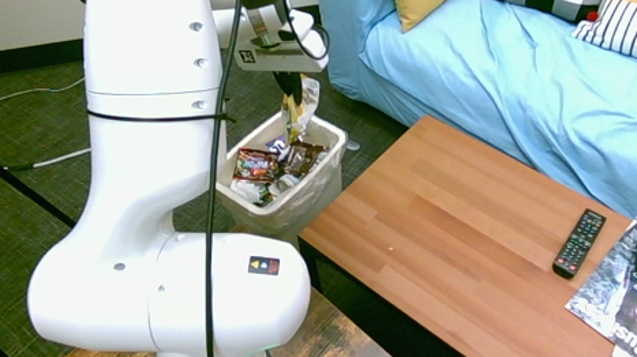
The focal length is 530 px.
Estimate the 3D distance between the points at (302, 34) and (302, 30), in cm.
0.8
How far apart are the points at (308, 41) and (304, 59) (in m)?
0.040
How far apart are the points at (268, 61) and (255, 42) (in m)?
0.068
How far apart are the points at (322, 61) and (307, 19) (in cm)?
8.5
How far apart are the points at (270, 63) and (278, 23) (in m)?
0.188
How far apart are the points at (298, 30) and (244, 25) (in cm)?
13.5
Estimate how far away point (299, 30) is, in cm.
98.4
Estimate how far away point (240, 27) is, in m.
0.870
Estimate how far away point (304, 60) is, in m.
1.030
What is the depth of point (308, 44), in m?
1.001
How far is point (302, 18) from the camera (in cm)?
101.0
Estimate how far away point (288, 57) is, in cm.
104.1
